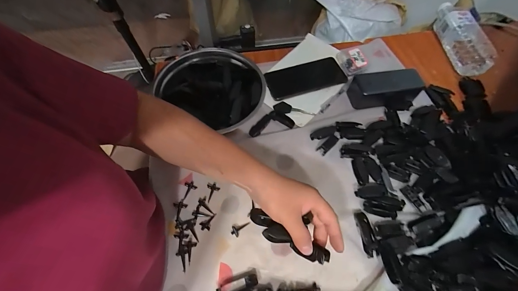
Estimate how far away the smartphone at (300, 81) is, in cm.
51.2
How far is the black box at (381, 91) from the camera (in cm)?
47.3
